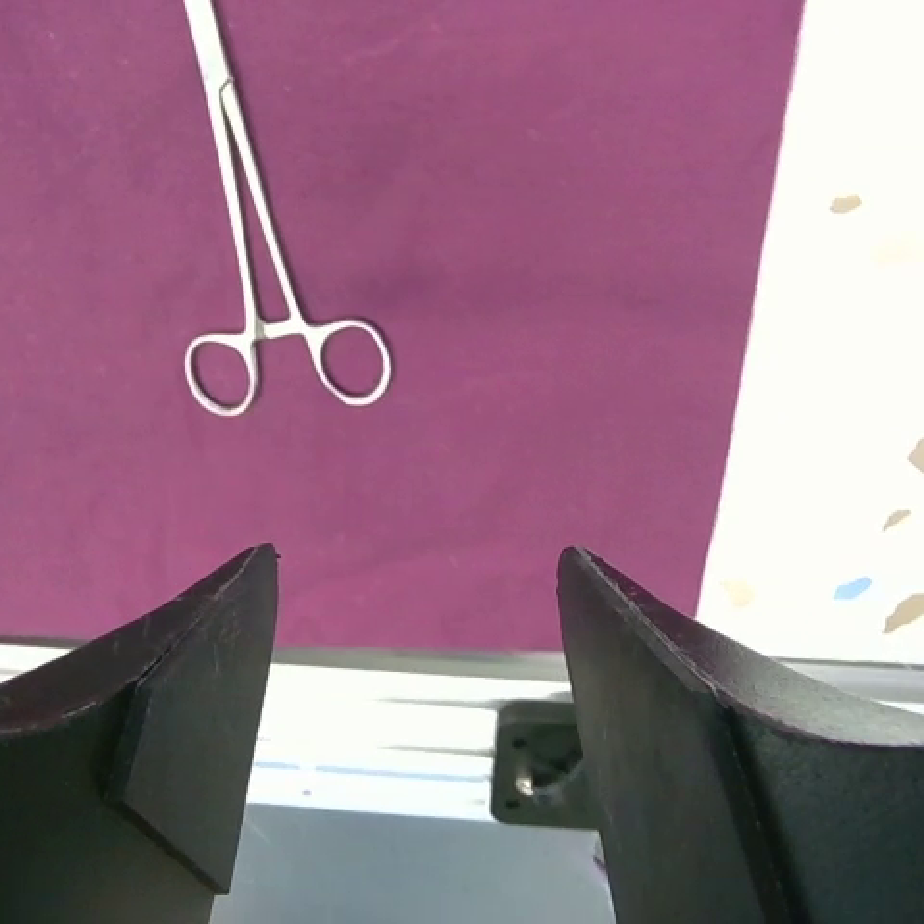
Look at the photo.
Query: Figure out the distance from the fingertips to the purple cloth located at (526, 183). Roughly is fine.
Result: Distance is 5in.
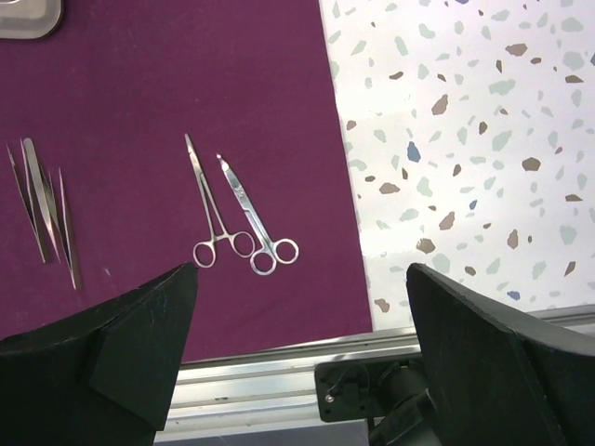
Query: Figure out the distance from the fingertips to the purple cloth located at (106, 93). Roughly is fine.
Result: Distance is 13in.
